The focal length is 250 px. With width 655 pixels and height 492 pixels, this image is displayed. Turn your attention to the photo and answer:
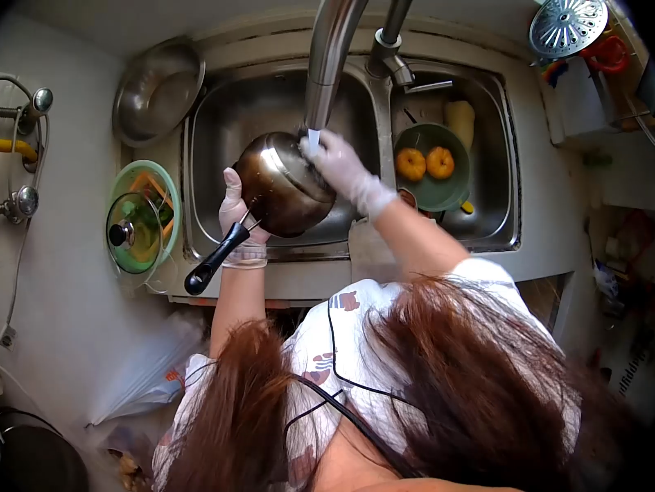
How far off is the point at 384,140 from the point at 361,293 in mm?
310

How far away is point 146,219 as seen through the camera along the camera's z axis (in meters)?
0.43

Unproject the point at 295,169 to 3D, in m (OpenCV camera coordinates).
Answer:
(-0.044, -0.107, 0.338)

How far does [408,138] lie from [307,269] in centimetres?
79.2

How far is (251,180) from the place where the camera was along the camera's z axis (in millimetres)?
324

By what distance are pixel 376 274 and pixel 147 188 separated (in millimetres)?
495

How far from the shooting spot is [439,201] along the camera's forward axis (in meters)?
0.57

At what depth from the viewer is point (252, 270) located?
1.134ft

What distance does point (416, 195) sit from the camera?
597 mm

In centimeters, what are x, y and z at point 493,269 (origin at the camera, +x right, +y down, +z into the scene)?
(21.6, 3.1, 27.4)

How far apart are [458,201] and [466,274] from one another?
0.35 metres

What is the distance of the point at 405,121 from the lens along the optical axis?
586mm

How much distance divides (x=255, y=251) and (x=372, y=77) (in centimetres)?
42.3

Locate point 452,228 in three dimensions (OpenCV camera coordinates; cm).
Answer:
(33.3, -4.5, 61.1)

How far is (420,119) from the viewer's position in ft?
1.92

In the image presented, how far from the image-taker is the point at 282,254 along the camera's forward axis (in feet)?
2.13

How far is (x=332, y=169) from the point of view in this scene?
1.145ft
